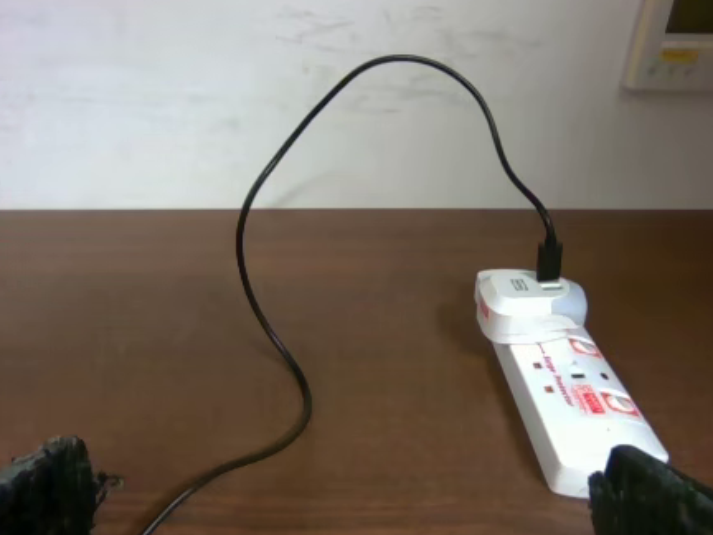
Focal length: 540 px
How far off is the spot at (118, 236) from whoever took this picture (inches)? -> 21.6 inches
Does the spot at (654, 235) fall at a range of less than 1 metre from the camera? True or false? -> True
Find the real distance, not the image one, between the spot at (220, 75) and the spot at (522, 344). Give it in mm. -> 394 millimetres
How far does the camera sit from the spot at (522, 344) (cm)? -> 35.5 centimetres
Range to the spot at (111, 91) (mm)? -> 543 millimetres
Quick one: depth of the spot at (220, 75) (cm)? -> 54.0 centimetres
